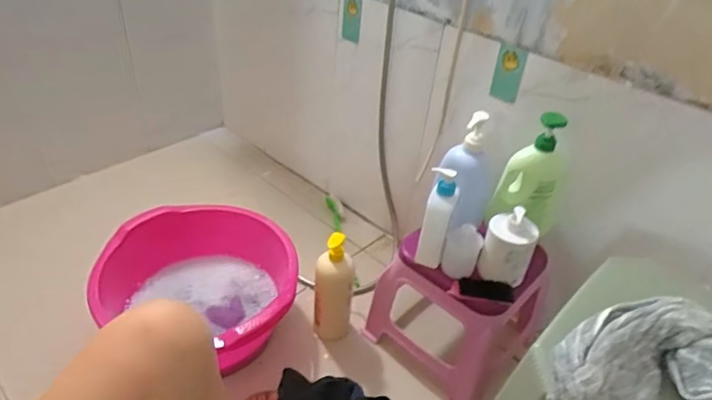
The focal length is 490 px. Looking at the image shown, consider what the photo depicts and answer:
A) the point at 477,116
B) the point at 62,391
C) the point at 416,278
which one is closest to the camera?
the point at 62,391

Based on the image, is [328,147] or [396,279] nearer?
[396,279]

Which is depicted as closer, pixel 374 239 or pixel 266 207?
pixel 374 239

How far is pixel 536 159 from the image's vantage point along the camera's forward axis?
2.981 ft

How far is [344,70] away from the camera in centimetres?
133.9

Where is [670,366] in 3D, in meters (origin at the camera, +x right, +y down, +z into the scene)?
(0.315, 0.166, 0.495)

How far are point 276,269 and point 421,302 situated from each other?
0.364m

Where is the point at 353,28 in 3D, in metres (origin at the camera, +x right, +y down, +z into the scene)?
(-0.006, -0.402, 1.143)

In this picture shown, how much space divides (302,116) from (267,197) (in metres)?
0.298

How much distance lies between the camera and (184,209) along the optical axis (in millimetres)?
1148

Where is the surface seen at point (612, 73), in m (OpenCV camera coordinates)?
(0.432, -0.213, 0.829)

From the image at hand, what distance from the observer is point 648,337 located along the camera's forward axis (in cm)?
50.1

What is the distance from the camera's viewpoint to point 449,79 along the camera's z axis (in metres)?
1.060

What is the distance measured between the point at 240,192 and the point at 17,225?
0.646 m

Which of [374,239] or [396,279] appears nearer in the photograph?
[396,279]

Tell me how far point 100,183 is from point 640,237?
138.1cm

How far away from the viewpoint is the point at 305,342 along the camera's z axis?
1.169 m

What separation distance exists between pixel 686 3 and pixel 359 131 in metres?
0.872

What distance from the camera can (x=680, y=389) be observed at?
481 mm

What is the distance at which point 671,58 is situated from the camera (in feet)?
2.491

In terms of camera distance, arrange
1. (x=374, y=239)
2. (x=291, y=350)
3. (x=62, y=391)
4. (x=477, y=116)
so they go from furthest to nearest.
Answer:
(x=374, y=239), (x=291, y=350), (x=477, y=116), (x=62, y=391)

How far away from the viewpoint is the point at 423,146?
4.025ft

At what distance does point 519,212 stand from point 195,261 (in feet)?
2.492
